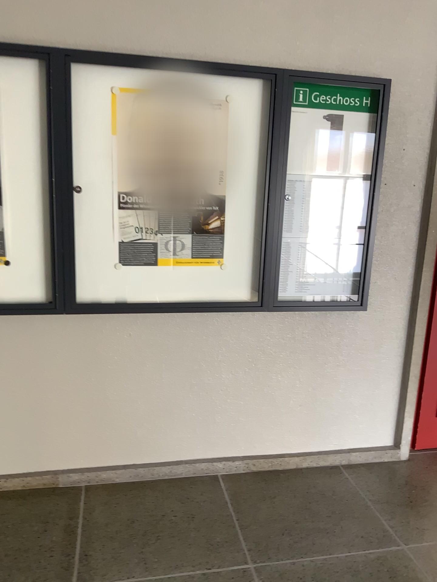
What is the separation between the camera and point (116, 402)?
7.87 ft

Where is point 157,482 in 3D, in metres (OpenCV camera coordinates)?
(-0.31, 0.97, 2.45)

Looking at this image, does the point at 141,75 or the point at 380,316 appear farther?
the point at 380,316

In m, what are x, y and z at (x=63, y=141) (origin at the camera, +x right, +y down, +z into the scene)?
(-0.65, -0.62, 2.04)

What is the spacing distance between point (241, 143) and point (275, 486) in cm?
170

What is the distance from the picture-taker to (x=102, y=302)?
7.48 feet

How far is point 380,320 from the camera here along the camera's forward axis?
8.57 ft

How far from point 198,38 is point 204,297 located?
46.0 inches

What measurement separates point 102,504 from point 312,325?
1.34m

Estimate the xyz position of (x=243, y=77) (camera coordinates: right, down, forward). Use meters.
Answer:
(0.11, -0.95, 2.18)

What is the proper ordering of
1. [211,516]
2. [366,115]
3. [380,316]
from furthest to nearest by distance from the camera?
1. [380,316]
2. [366,115]
3. [211,516]

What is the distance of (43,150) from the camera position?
2.08m

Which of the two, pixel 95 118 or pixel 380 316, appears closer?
pixel 95 118

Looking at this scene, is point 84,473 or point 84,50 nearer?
point 84,50

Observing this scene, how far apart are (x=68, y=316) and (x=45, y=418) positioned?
519 millimetres

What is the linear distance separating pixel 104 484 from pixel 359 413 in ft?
4.61

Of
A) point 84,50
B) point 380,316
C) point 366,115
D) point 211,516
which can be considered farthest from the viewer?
point 380,316

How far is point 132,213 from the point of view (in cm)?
222

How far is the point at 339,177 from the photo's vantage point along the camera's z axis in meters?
2.39

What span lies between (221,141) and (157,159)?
12.1 inches

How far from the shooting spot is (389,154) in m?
2.42

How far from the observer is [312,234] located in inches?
95.7

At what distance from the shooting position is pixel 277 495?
2379mm
